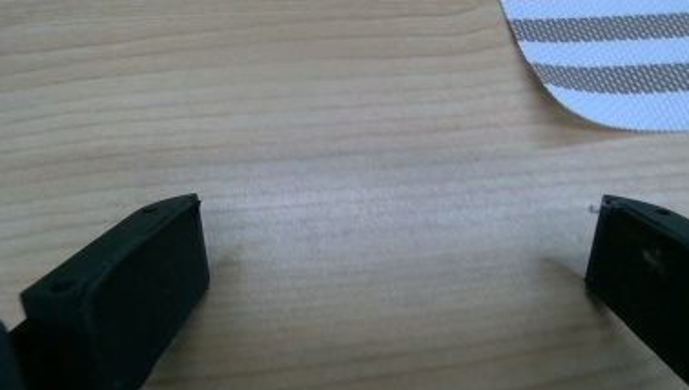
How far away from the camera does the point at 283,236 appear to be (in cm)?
10.1

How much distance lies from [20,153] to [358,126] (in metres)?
0.094

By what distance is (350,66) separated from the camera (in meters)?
0.123

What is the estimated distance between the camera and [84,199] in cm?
10.5

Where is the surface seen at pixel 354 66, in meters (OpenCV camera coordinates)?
(0.003, -0.040, 0.123)

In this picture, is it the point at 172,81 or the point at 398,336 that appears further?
the point at 172,81

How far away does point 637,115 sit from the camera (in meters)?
0.113

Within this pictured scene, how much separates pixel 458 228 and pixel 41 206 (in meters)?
0.108

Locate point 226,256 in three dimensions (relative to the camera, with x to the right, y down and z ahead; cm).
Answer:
(-2.9, 1.5, 9.9)

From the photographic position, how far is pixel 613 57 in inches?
4.81

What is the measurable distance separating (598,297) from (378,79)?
0.273 feet

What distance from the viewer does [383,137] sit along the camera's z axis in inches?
4.41

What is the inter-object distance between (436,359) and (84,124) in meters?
0.115

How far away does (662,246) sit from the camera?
6.6 centimetres

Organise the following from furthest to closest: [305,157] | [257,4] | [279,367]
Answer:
[257,4] → [305,157] → [279,367]

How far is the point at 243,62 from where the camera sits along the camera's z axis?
0.409 feet

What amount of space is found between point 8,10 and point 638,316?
20.0 centimetres

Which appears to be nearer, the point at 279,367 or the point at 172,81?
the point at 279,367

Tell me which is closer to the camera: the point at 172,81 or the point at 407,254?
the point at 407,254

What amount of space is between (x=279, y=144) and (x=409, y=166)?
3.7 centimetres

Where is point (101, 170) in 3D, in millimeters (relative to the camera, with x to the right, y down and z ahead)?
(-66, -7, 109)

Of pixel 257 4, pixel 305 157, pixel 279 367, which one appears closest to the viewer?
pixel 279 367

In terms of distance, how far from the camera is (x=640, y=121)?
0.368ft
